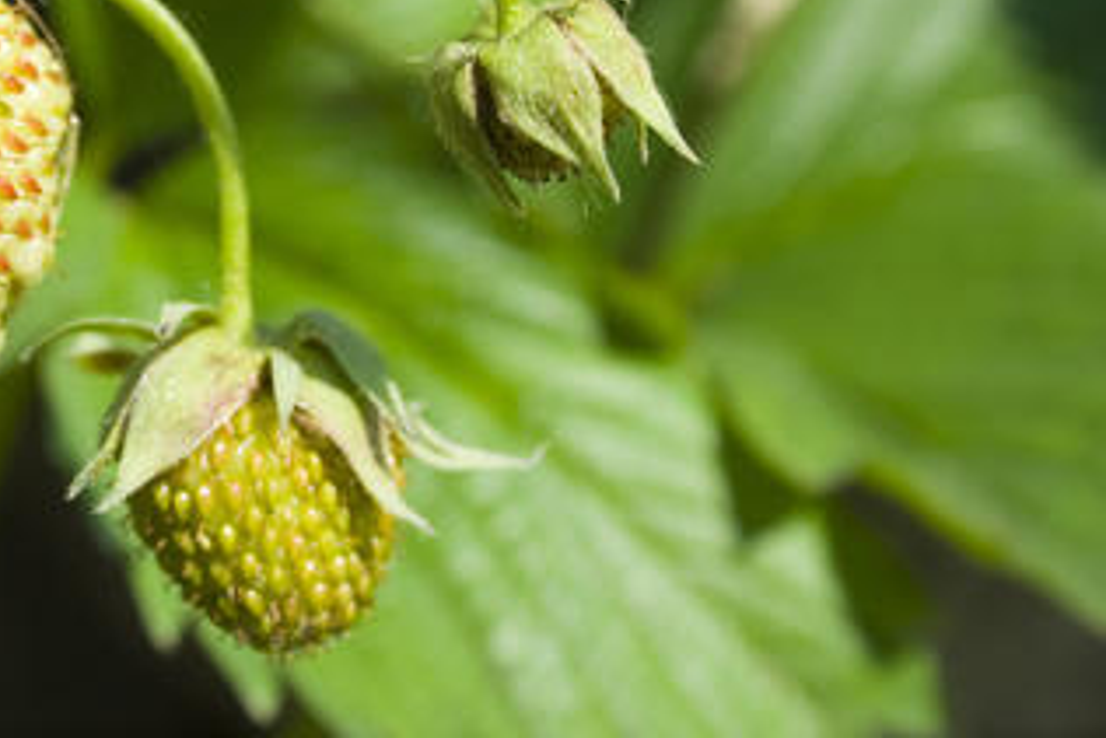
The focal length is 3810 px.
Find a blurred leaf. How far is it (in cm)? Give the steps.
Location: (551, 536)
Edges: (180, 173), (831, 732)
Span in pixels = sqrt((831 - 180)^2 + (732 - 173)^2) = 858 px
True span: about 5.5 cm
Distance = focal length * true span / span in pixels = 3810 * 5.5 / 858 = 24.4 cm
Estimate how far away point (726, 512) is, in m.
0.250
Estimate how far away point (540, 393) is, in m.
0.250
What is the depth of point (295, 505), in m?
0.180
